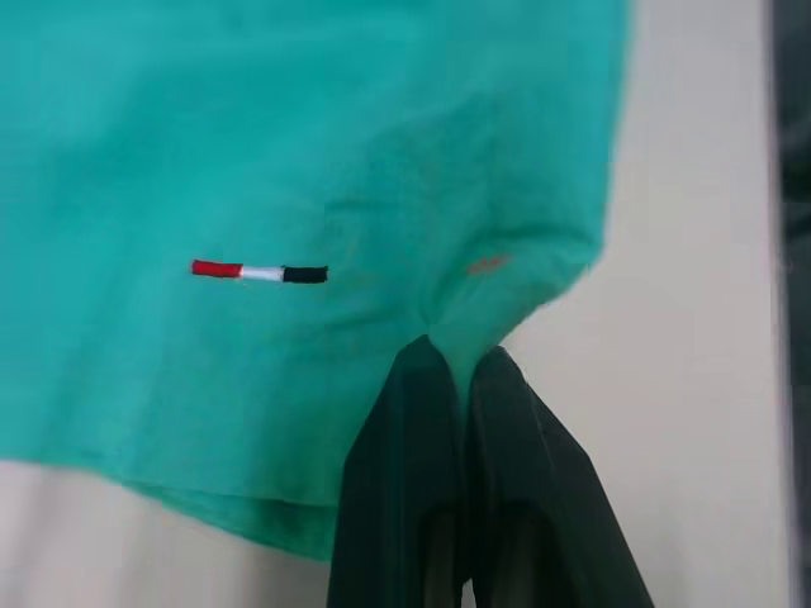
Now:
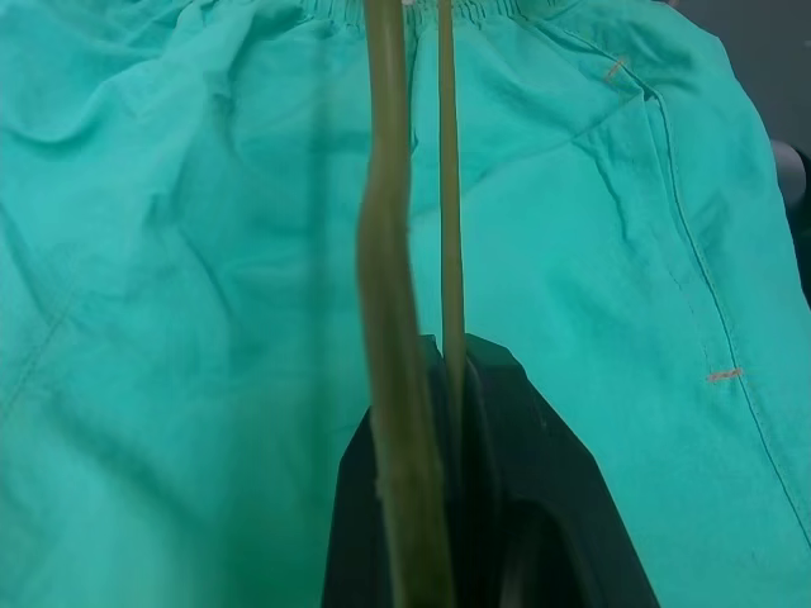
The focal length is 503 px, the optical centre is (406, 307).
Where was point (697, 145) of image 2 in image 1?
out of view
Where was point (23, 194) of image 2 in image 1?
out of view
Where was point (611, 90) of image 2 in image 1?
out of view
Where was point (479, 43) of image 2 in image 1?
out of view
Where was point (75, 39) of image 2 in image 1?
out of view
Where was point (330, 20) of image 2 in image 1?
out of view
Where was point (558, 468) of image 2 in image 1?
on the gripper
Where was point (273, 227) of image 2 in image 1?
out of view
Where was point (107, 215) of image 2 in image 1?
out of view
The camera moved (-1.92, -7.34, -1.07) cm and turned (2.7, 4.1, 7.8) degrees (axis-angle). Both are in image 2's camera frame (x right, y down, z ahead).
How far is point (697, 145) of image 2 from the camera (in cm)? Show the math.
Same point in image 1: out of view, so can't triangulate
Depth by eye ≈ 17.0 cm
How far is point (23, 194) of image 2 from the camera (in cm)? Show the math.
Same point in image 1: out of view, so can't triangulate
Depth by eye ≈ 16.9 cm
